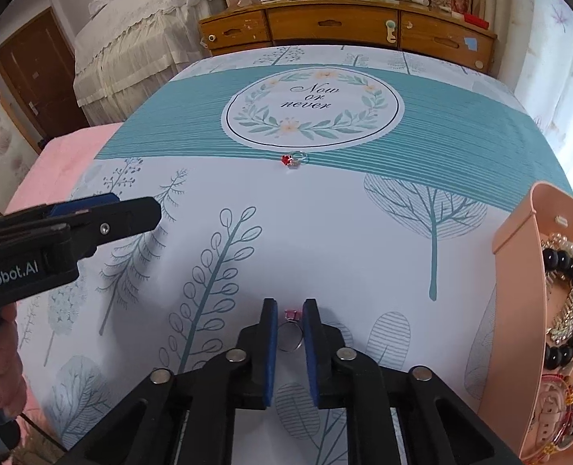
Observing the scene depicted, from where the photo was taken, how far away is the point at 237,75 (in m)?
0.328

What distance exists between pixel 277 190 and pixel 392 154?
0.321 feet

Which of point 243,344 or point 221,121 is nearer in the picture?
point 243,344

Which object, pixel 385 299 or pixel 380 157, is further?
pixel 380 157

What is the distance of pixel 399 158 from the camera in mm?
176

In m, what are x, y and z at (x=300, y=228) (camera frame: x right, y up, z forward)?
(0.009, 0.002, 0.156)

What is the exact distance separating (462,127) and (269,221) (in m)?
0.223

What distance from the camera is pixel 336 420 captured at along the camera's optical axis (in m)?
0.094

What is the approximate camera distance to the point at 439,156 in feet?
0.565

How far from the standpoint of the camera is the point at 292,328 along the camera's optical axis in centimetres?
12.4

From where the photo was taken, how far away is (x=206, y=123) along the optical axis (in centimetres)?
25.3

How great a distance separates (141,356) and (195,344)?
0.045 meters

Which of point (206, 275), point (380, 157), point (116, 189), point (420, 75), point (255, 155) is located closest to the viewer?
point (206, 275)

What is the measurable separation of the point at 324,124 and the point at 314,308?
172mm

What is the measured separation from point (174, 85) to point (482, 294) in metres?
0.530

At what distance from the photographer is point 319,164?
184 millimetres

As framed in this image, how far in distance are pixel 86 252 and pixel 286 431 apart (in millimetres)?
128

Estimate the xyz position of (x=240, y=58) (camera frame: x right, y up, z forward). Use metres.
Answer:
(-0.089, 0.338, 0.383)

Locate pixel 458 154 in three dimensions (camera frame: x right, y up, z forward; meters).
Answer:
(0.152, 0.072, 0.171)

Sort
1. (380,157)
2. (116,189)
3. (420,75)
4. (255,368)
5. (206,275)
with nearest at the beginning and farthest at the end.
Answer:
(255,368), (206,275), (380,157), (116,189), (420,75)

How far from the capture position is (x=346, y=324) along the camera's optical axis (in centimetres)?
12.0

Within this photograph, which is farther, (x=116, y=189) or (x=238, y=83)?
(x=238, y=83)

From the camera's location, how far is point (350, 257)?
0.458 feet
